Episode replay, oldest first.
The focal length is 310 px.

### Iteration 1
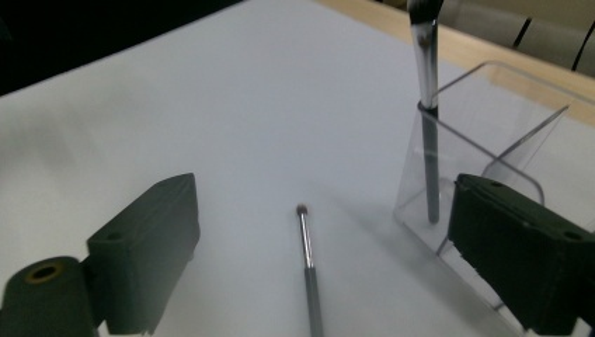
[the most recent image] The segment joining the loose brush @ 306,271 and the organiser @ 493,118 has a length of 5.8 inches.

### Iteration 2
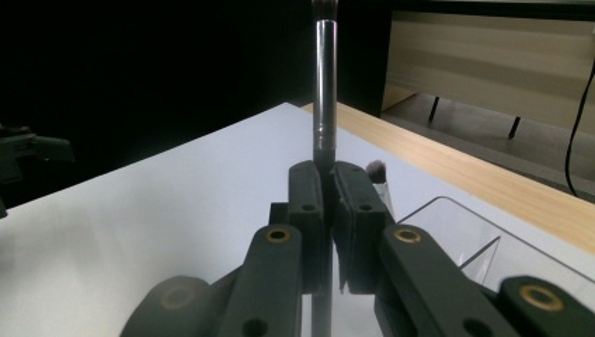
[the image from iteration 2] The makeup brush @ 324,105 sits 3.3 inches from the camera.
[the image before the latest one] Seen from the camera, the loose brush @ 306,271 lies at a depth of 7.8 inches.

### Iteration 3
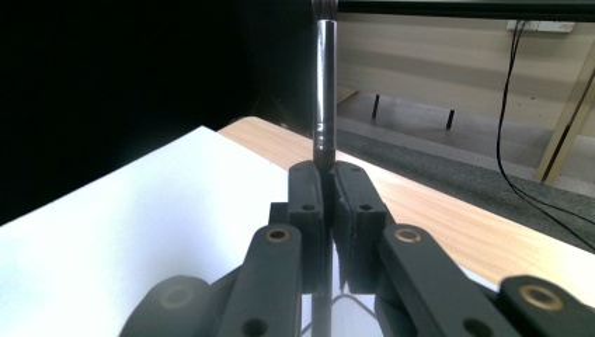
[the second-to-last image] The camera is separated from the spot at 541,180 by 51.5 inches.
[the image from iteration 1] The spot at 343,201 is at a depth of 9.3 inches.
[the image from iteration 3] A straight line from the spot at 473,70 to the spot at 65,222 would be 52.9 inches long.
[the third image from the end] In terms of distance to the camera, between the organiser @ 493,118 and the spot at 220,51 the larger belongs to the spot at 220,51.
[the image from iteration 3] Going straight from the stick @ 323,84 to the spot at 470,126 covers 72.0 inches.
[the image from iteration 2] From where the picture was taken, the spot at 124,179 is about 18.3 inches away.
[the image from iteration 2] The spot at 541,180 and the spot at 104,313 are 63.3 inches apart.
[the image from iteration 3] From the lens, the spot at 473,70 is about 46.5 inches away.
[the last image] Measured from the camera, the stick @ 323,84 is 3.3 inches away.
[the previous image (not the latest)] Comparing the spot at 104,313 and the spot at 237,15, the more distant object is the spot at 237,15.
